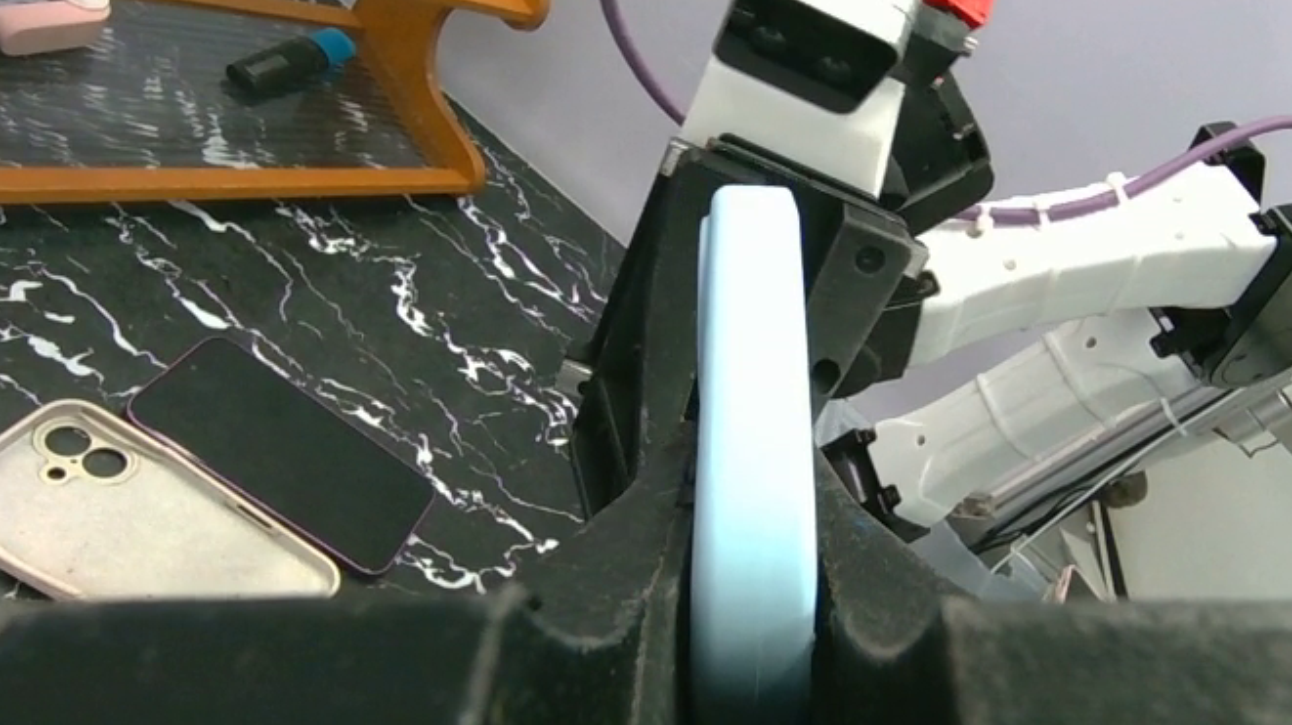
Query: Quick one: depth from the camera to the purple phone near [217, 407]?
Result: Around 43.0 centimetres.
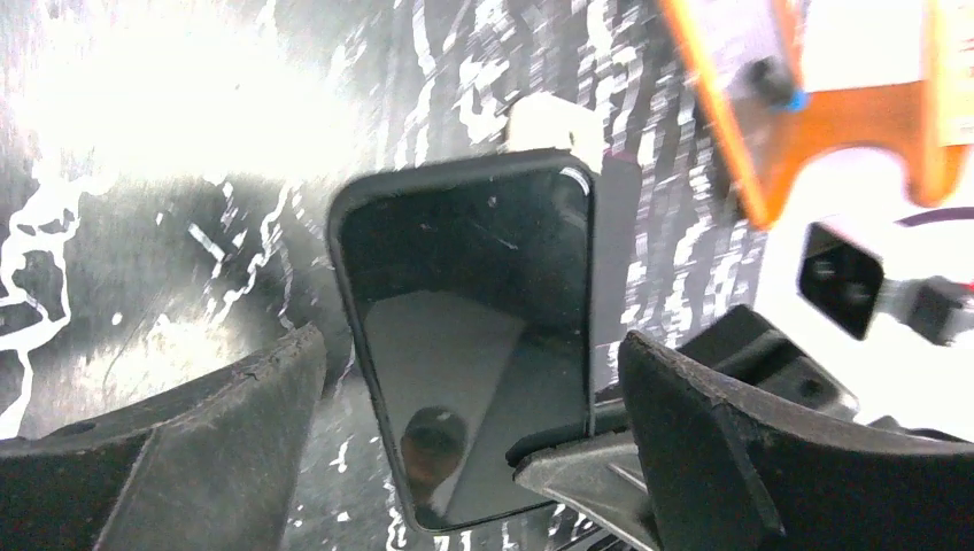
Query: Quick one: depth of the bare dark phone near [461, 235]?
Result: Around 12.8 centimetres.
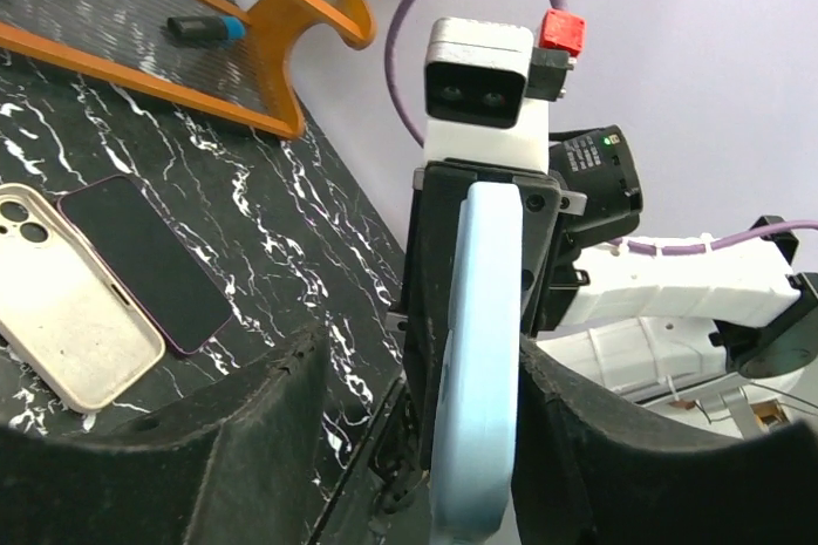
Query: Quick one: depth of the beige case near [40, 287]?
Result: Around 32.3 centimetres.
